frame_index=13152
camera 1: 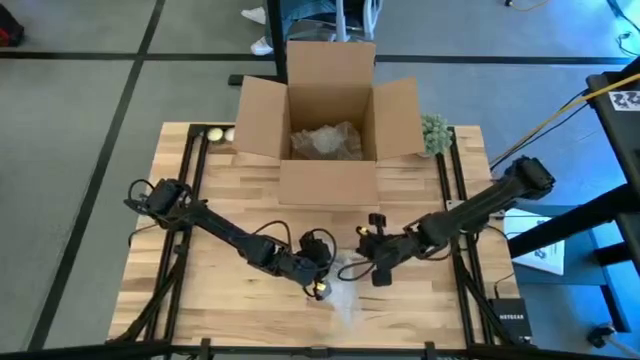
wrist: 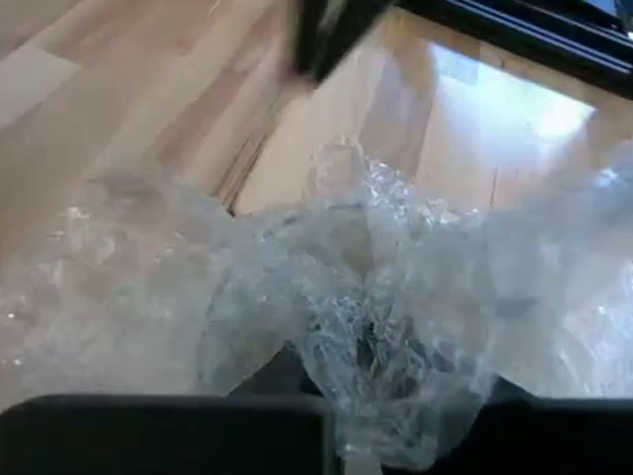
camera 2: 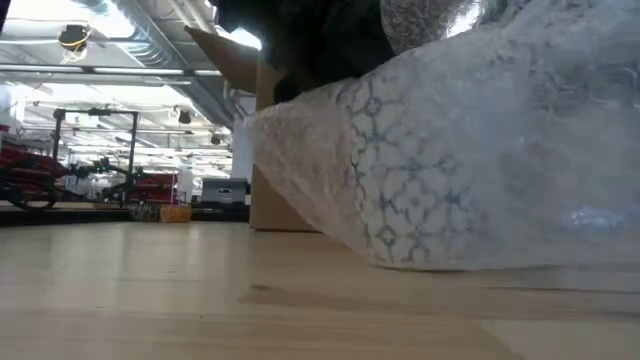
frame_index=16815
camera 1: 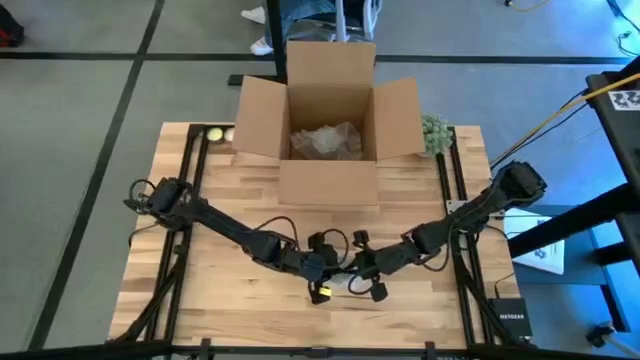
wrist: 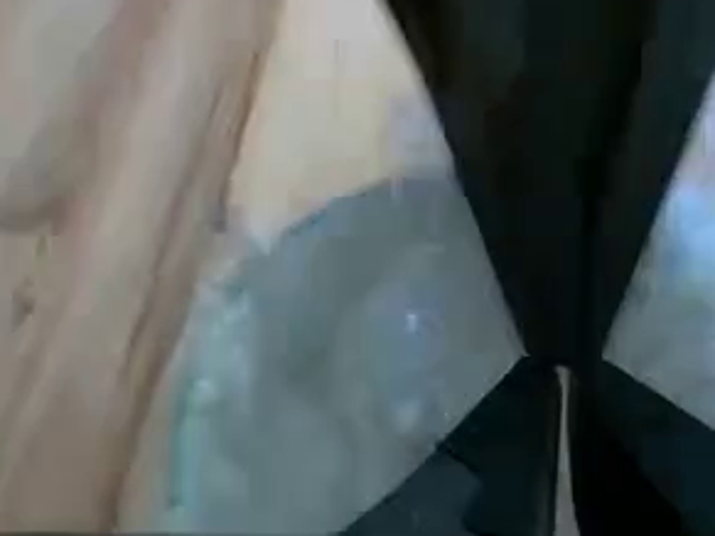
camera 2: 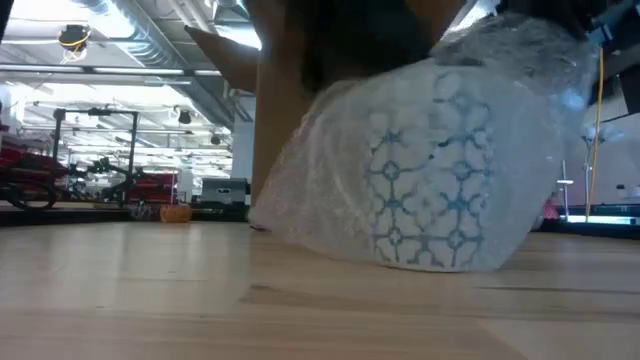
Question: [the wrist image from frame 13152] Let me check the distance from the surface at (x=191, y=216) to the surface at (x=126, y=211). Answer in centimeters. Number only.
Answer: 3.2

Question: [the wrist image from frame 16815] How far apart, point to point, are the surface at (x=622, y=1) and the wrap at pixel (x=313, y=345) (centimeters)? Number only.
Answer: 13.6

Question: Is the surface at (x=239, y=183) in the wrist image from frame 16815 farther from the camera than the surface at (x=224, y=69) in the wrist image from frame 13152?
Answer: No

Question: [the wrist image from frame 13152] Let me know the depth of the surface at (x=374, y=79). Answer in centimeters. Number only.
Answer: 32.8

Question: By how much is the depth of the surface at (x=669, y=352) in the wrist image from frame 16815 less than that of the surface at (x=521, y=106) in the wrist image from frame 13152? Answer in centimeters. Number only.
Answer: 13.5

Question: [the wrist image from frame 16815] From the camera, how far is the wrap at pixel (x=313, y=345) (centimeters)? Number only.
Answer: 21.9

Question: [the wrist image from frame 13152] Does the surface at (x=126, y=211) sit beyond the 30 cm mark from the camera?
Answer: No

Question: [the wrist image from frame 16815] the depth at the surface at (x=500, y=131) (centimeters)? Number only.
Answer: 11.0

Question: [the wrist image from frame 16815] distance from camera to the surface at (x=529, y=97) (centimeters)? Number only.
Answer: 10.9

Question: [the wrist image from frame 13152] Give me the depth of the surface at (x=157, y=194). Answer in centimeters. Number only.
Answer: 23.0

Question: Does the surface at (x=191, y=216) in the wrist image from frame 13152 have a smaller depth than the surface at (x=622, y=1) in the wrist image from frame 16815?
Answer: No

